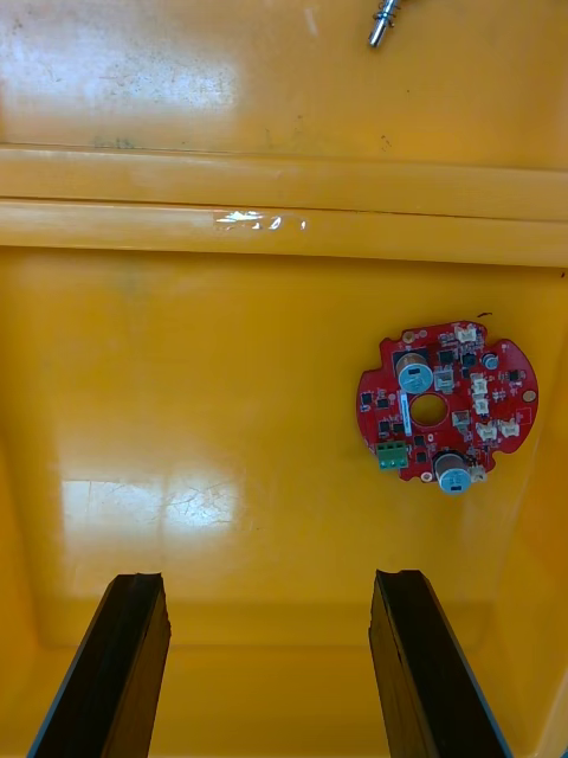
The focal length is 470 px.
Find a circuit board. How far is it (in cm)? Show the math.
Position in the image: (485, 400)
Edge pixels: (357, 403), (537, 403)
Size in pixels = 537 - 357 = 180 px
Physical size: about 9.1 cm
Depth = focal length * physical size / size in pixels = 470 * 9.1 / 180 = 23.8 cm
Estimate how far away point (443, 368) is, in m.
0.23
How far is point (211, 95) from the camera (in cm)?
19.8
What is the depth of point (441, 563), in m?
0.29
